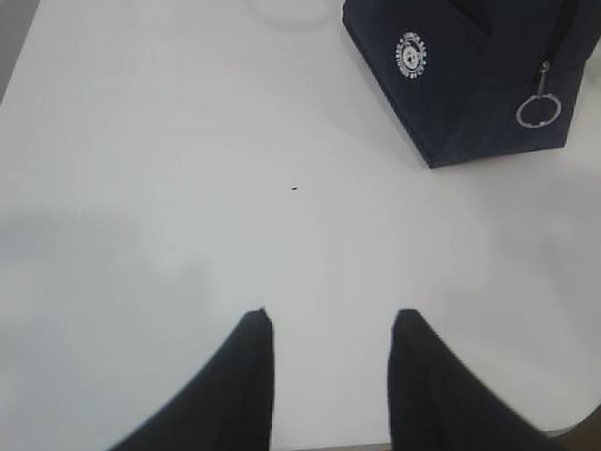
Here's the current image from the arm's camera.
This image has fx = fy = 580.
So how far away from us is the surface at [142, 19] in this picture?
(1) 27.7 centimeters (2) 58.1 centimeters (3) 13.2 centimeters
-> 2
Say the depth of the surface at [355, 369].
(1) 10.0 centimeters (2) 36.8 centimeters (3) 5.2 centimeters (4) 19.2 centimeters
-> 2
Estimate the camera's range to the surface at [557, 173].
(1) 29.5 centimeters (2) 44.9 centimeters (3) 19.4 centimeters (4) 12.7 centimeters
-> 2
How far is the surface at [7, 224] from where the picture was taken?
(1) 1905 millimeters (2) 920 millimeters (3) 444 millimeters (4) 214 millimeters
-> 3
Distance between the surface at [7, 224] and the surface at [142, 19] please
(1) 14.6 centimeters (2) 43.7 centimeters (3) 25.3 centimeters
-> 3
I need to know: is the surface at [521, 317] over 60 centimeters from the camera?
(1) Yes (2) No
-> 2
